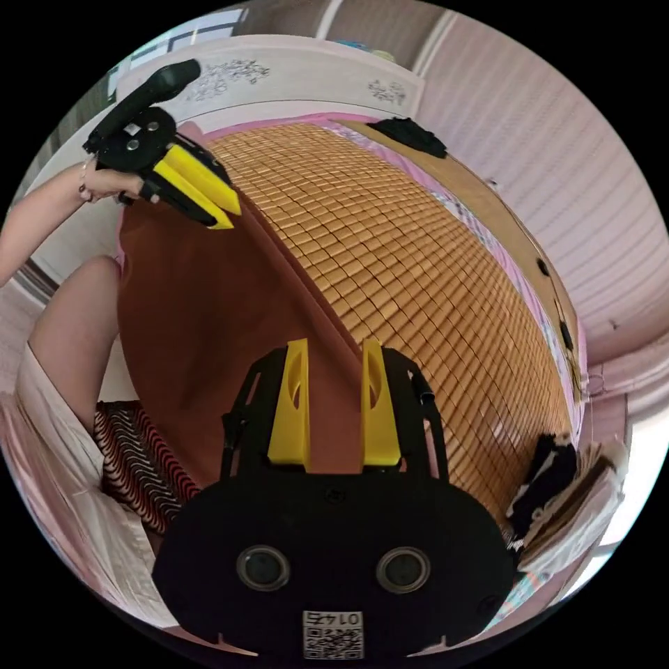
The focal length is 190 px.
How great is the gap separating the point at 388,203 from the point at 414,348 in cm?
41.3

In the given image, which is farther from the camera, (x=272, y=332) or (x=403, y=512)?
(x=272, y=332)

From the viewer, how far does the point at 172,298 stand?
243mm

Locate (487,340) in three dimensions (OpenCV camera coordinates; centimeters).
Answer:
(36.5, -0.6, 38.7)

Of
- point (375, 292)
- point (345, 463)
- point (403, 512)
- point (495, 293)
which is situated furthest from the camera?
point (495, 293)

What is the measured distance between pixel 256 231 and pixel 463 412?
0.514 meters

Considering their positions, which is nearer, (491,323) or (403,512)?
(403,512)

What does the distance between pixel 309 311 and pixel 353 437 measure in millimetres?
195

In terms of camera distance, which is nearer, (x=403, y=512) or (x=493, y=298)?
(x=403, y=512)

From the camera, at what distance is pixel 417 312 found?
0.362 meters

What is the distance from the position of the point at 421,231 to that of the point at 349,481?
57.3cm

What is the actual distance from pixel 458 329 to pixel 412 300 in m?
0.126

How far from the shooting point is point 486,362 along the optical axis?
0.367 meters

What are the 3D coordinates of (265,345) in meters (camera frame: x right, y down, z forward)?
(-0.099, 0.004, 0.260)

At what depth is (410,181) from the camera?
0.546 metres

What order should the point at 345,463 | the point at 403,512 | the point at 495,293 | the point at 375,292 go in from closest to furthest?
the point at 403,512
the point at 345,463
the point at 375,292
the point at 495,293

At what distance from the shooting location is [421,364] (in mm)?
327

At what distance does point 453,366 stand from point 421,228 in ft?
1.246

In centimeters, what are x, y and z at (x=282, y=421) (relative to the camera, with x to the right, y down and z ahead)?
(-2.1, 3.0, 7.0)

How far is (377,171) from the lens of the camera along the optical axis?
1.684ft

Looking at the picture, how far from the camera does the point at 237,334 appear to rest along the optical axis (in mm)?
256

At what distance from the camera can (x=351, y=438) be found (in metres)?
0.250

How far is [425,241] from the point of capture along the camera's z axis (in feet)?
1.435
